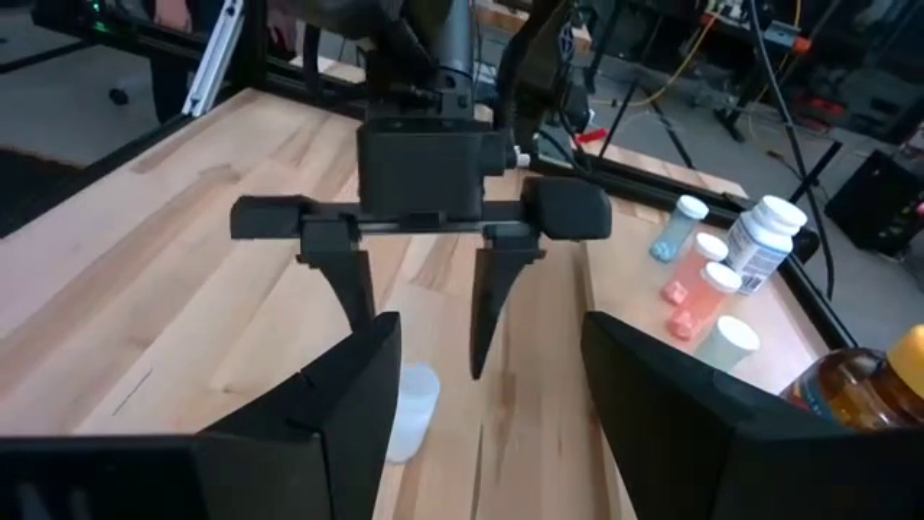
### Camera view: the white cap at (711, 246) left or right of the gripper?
right

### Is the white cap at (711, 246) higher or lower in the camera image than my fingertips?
higher

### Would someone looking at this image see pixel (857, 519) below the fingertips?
yes

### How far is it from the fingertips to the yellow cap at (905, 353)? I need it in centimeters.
19.8 centimeters

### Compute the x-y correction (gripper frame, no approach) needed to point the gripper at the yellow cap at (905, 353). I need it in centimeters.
17.7 centimeters to the right, 4.9 centimeters down

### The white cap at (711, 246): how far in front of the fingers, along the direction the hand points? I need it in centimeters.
25.3 centimeters

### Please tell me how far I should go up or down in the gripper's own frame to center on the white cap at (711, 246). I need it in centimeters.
6.3 centimeters down

